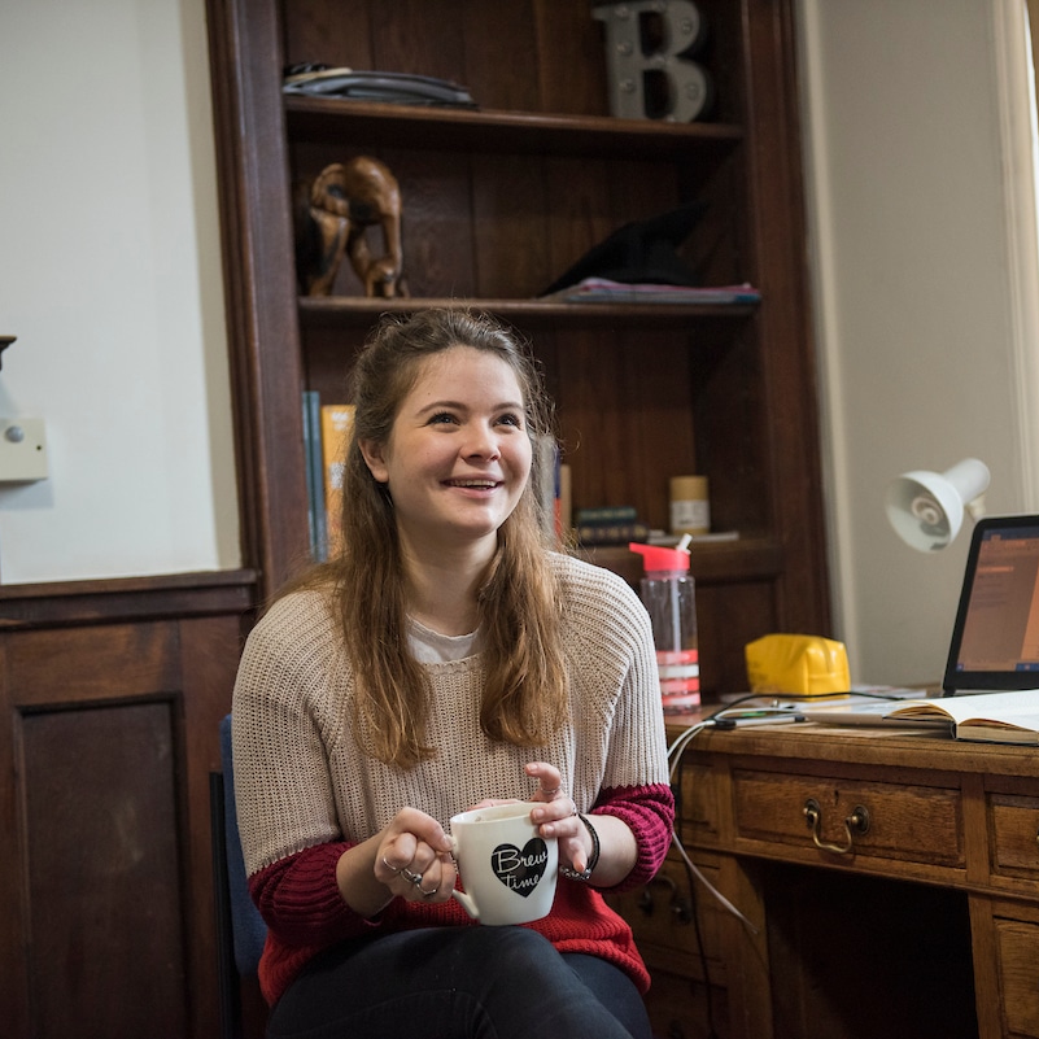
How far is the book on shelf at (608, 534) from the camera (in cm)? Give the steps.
Opposite edges: (577, 536), (648, 533)
True size ≈ 13.7 cm
Size in the image = √((648 − 577)² + (536 − 533)²) = 71 px
Focal length ≈ 1490 px
Depth = focal length × true size / size in the image = 1490 × 13.7 / 71 = 287.5 cm
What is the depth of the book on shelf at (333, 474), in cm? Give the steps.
Opposite edges: (337, 404), (337, 553)
True size ≈ 26.2 cm
Size in the image = 553 − 404 = 149 px
Depth = focal length × true size / size in the image = 1490 × 26.2 / 149 = 262.0 cm
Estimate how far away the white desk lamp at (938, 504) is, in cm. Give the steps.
Opposite edges: (887, 490), (986, 489)
True size ≈ 15.2 cm
Size in the image = √((986 − 887)² + (490 − 489)²) = 99 px
Depth = focal length × true size / size in the image = 1490 × 15.2 / 99 = 228.8 cm
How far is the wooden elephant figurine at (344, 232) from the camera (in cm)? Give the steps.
Opposite edges: (368, 157), (368, 296)
True size ≈ 24.6 cm
Size in the image = 296 − 157 = 139 px
Depth = focal length × true size / size in the image = 1490 × 24.6 / 139 = 263.7 cm
